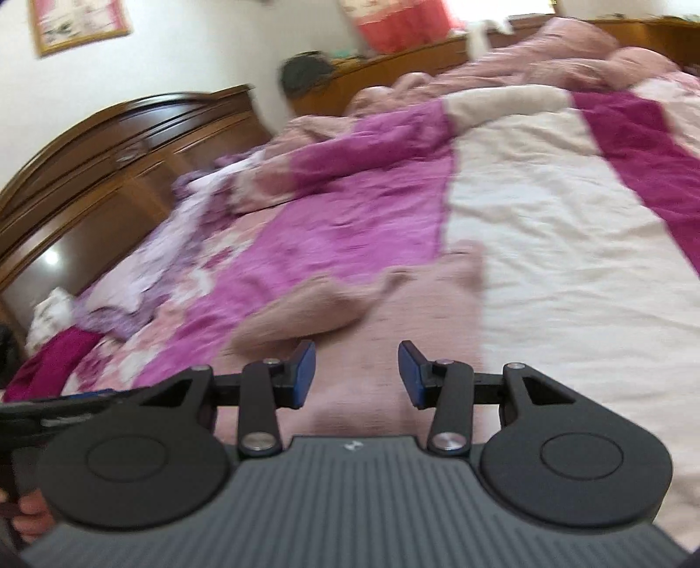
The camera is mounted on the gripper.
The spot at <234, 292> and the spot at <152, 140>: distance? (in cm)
121.1 centimetres

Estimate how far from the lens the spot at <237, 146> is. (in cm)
157.7 centimetres

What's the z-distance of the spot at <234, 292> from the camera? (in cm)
49.7 centimetres

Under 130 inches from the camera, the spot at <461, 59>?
Yep

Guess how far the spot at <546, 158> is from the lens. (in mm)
444 millimetres

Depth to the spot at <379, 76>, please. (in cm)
202.5 centimetres

